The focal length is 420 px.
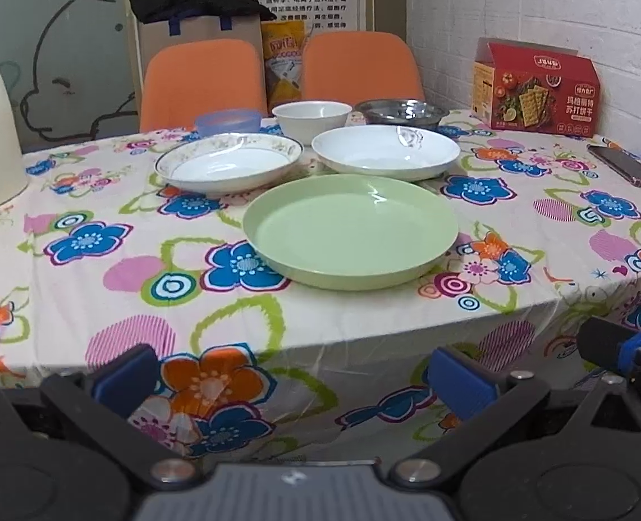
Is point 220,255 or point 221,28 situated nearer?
point 220,255

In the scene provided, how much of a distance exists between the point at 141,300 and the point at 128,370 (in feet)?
0.629

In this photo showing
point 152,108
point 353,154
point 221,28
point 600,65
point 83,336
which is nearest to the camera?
point 83,336

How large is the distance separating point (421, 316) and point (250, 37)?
4.426 feet

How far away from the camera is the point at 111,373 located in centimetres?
10.7

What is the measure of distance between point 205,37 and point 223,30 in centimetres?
6.9

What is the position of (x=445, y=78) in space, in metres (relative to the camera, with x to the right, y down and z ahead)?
(0.436, -0.618, 1.298)

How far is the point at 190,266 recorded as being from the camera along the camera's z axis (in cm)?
33.0

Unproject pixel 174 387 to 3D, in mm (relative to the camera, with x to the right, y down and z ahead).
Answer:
(-93, 82, 249)

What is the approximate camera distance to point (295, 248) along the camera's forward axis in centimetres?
35.0

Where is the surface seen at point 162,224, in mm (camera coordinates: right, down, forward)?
(-157, -35, 394)

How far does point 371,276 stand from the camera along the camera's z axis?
0.283 m

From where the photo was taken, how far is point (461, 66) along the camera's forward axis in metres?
1.169

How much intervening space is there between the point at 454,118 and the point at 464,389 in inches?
28.64

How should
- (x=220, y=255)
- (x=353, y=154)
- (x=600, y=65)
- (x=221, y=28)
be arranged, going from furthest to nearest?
(x=221, y=28)
(x=600, y=65)
(x=353, y=154)
(x=220, y=255)

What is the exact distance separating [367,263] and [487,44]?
61.2 centimetres

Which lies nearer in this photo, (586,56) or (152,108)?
(586,56)

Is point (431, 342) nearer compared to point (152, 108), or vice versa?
point (431, 342)

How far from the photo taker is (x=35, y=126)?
147.6cm

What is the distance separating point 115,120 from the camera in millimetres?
1567

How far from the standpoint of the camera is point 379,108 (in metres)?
0.651

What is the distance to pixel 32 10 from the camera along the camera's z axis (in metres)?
1.207

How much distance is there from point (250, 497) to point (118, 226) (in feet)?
1.308
